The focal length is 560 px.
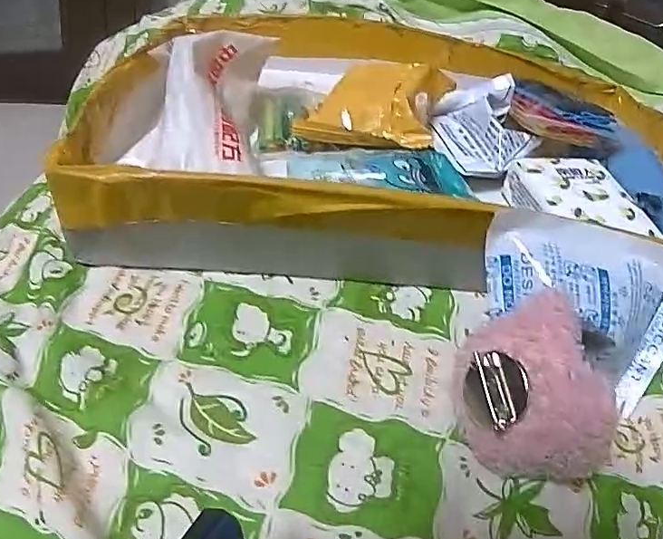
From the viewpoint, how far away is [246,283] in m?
0.211

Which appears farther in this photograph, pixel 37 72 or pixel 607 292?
pixel 37 72

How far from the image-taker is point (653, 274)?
0.596 feet

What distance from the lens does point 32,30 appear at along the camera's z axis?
1.276 m

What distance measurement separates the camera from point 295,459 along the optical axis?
0.159m

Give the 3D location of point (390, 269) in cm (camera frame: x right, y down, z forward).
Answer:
(2.2, 0.0, 20.9)

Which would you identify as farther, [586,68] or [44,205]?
[586,68]

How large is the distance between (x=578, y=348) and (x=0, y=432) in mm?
184

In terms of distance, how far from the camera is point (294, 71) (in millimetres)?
343

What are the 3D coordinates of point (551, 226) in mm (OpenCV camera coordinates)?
(75, -17, 183)

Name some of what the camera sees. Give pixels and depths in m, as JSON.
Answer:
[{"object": "white-and-blue desiccant bag", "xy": [603, 293], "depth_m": 0.172}, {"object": "pink fuzzy brooch", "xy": [544, 406], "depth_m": 0.144}, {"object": "yellow-rimmed box", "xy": [277, 202], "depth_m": 0.183}, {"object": "quilt", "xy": [368, 474], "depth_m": 0.158}]

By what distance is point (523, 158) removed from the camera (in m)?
0.258

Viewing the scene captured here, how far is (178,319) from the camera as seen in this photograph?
194mm

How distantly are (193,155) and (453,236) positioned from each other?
0.379 feet

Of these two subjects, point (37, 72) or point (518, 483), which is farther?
point (37, 72)

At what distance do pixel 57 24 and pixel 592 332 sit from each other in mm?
1526

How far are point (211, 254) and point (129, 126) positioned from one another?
0.109 m

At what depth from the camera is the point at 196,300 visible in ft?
0.658
